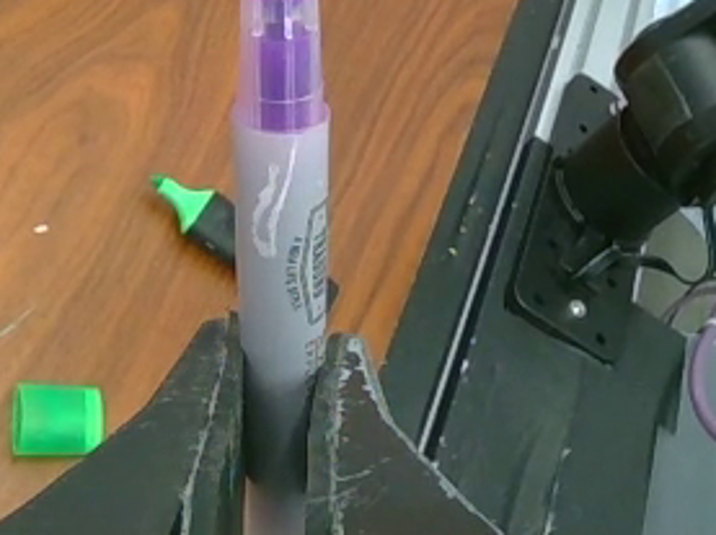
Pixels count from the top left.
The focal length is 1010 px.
Operator: check: width of the green cap seen at (55, 419) < 2 inches? Answer yes or no.
Robot: yes
Operator: I'd like the distance from the camera to the green cap seen at (55, 419). (Unit: inches)
Robot: about 14.5 inches
